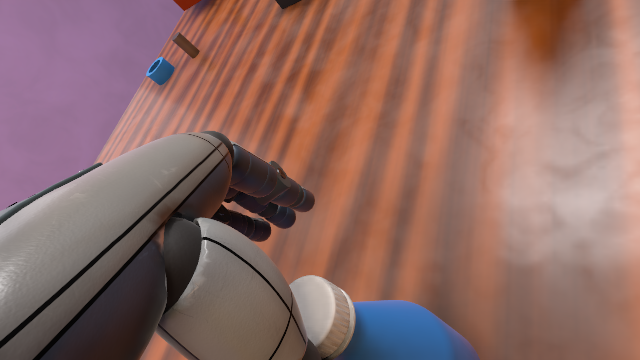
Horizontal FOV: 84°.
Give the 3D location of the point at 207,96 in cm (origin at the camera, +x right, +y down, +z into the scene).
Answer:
(-18.6, -13.8, 58.9)

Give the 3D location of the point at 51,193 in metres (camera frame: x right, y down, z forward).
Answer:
(-0.055, 0.003, 0.073)

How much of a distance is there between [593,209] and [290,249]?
218mm

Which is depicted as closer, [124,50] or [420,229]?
[420,229]

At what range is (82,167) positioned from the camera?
287.2 cm

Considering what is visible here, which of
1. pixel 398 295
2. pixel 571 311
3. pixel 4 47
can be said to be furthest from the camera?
pixel 4 47

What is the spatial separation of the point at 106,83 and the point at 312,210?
133.20 inches

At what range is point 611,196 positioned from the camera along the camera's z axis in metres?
0.197

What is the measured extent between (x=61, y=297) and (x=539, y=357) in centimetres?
21.0

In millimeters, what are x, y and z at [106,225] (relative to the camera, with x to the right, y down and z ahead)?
(-39, 8, 66)

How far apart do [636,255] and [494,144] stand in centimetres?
10.3

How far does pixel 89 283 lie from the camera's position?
57mm

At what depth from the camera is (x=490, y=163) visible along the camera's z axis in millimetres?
248

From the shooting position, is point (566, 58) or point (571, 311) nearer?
point (571, 311)

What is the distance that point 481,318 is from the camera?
0.672 feet

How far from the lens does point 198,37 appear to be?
775 mm

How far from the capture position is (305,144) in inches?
14.84

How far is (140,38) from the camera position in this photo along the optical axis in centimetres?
330.1

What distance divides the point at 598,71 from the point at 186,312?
0.931 feet

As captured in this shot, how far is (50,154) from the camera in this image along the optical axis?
2.708 meters

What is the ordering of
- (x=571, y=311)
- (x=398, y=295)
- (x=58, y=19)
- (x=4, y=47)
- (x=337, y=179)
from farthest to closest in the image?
(x=58, y=19) > (x=4, y=47) > (x=337, y=179) > (x=398, y=295) > (x=571, y=311)

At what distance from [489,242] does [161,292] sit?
206 millimetres

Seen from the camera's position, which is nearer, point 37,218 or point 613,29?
point 37,218
